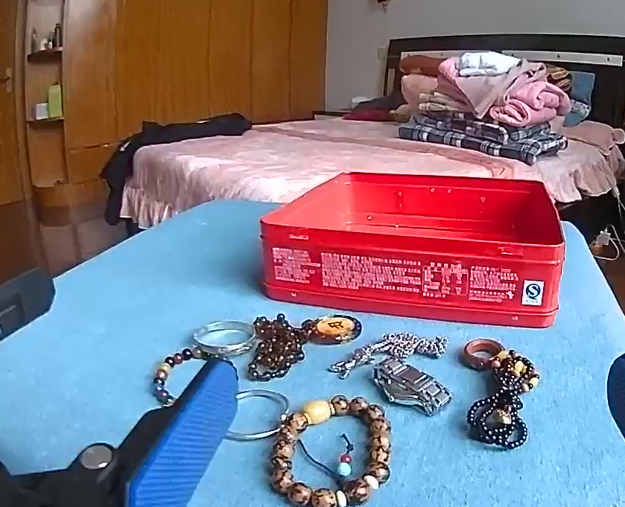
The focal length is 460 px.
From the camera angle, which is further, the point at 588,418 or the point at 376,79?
the point at 376,79

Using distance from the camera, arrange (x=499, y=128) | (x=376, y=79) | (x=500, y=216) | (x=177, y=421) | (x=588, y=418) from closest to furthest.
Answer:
(x=177, y=421), (x=588, y=418), (x=500, y=216), (x=499, y=128), (x=376, y=79)

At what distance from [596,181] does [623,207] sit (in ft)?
0.75

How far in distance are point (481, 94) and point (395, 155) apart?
1.288 ft

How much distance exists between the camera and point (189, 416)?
91 mm

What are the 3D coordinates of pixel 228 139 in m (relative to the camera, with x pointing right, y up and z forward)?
(-0.375, 0.477, 1.914)

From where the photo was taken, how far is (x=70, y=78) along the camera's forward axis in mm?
2751

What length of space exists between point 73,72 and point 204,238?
2979 mm

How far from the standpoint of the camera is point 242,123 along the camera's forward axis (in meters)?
2.18

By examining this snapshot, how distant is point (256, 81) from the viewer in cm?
364.5

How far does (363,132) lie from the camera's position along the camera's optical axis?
2.02 metres

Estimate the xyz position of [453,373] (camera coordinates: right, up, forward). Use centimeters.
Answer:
(8.8, -7.9, 27.9)

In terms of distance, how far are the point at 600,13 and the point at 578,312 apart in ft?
8.19

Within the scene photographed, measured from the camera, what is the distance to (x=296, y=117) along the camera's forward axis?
13.035ft

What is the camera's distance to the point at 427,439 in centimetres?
22.5

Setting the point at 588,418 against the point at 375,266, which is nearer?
the point at 588,418

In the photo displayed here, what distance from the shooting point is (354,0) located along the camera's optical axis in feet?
11.47

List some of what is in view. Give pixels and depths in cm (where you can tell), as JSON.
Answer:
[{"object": "silver watch", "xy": [413, 384], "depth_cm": 25.3}, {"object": "brown wooden bead bracelet", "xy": [330, 453]}, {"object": "silver chain", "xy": [392, 350]}, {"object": "bed", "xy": [348, 160]}, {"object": "open red tin box", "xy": [415, 249], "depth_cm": 33.0}]
